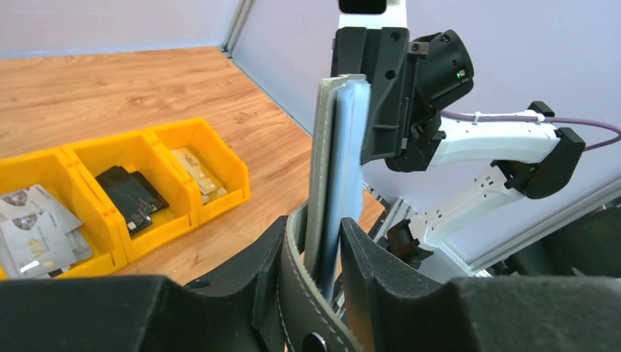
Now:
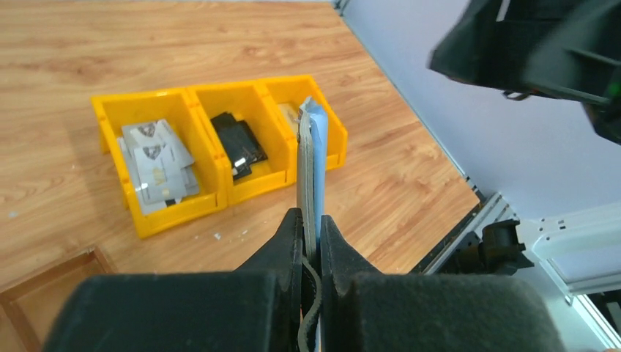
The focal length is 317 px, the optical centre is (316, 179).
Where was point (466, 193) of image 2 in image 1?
[371, 204]
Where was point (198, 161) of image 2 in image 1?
[87, 222]
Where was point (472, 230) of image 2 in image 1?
[382, 235]
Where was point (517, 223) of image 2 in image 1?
[408, 221]
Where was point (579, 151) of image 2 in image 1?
hidden
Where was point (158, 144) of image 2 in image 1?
[33, 212]
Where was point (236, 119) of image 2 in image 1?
[128, 171]
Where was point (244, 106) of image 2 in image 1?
[135, 157]
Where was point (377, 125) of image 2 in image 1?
[279, 155]
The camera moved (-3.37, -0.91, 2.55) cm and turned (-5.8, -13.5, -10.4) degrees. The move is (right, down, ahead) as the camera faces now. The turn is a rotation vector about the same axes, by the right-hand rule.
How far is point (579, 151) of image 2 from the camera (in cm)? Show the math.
Match in image 1: hidden, so can't triangulate
Estimated depth ≈ 70.6 cm
